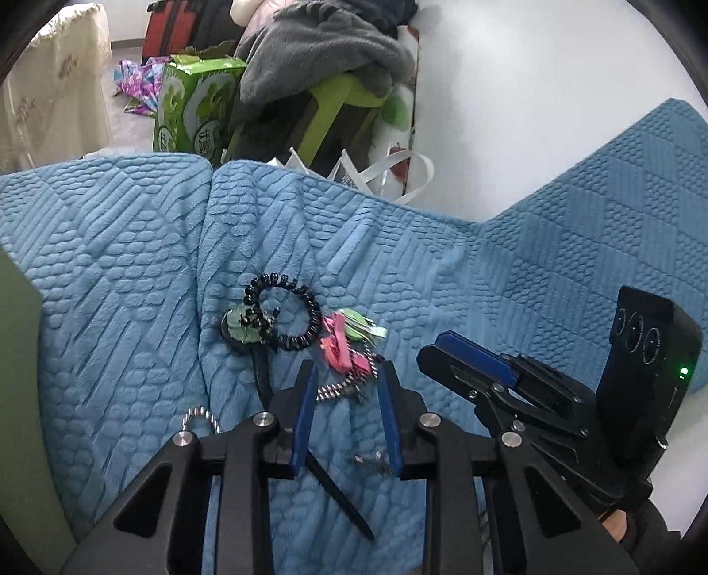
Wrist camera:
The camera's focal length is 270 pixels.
Is the spot at x=146, y=158 set back farther from the camera than the spot at x=457, y=237? No
Going by depth from the camera, is the spot at x=562, y=223 the nearer one relative to the spot at x=299, y=206? No
i need the depth for the spot at x=391, y=253 10.1 inches, roughly.
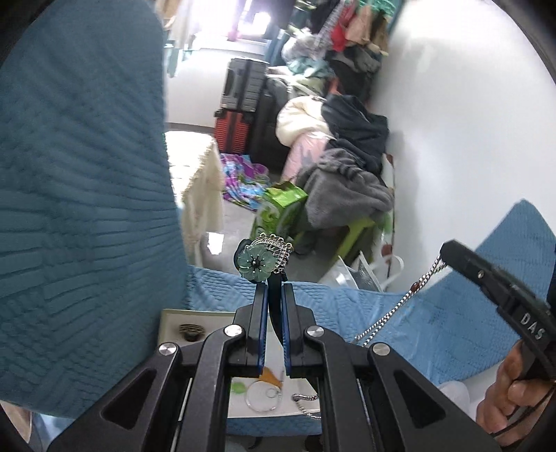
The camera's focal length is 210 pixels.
Is the spot at x=405, y=161 set back farther from the camera than the spot at x=244, y=230? No
Going by depth from the camera, is the spot at x=248, y=85 the nearer one relative to the spot at x=139, y=279? No
i need the depth for the spot at x=344, y=176 30.2 inches, roughly.
